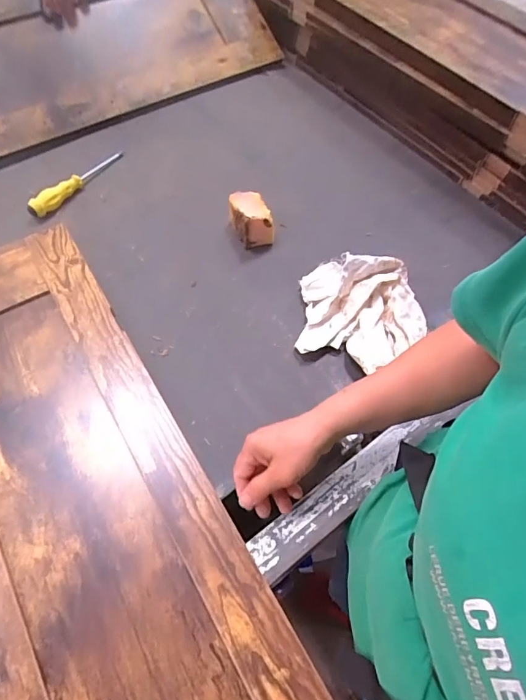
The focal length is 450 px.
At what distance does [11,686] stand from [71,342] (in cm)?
36.0

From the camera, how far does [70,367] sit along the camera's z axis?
0.566m

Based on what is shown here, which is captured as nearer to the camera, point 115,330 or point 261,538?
point 261,538

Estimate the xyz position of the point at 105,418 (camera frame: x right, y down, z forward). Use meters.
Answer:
(-0.187, 0.081, 0.530)

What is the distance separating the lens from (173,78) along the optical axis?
847mm

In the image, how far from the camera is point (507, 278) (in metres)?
0.301

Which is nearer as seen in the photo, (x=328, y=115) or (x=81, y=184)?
(x=81, y=184)

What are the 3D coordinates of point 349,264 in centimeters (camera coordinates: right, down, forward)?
(11.5, -11.3, 59.3)

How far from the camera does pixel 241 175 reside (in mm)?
822

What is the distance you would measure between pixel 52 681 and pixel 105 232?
0.561 meters

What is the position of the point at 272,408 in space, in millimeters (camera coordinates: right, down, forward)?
(11, 72, 558)

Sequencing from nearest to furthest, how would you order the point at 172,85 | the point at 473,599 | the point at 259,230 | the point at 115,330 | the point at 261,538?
the point at 473,599 < the point at 261,538 < the point at 115,330 < the point at 259,230 < the point at 172,85

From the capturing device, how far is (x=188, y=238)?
2.266ft

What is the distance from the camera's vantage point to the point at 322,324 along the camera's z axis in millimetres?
592

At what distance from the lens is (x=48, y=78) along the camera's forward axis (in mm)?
790

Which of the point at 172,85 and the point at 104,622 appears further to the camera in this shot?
the point at 172,85

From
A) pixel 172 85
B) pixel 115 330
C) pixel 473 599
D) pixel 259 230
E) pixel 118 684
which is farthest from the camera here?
pixel 172 85

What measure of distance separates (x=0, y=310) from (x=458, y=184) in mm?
762

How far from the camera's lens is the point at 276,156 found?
0.833 m

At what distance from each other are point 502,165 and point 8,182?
789 millimetres

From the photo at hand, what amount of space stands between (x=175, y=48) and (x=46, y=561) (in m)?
0.889

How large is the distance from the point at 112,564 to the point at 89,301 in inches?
13.06

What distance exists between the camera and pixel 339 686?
3.501 feet
